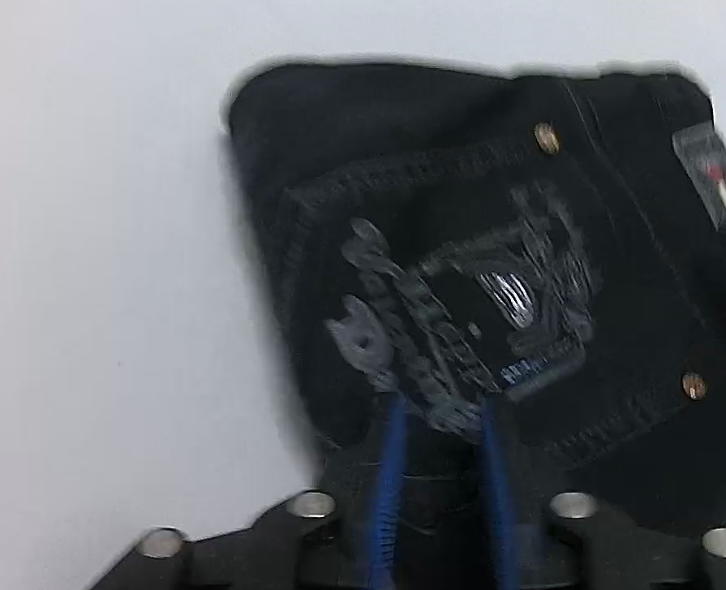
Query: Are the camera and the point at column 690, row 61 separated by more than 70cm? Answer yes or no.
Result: No.
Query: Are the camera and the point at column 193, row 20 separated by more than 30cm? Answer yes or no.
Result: Yes.
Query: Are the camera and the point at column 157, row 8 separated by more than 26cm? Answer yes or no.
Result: Yes.
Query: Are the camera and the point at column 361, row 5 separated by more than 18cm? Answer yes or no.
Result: Yes.
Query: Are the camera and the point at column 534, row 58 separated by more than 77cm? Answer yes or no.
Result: No.
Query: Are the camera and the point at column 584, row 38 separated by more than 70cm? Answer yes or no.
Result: No.
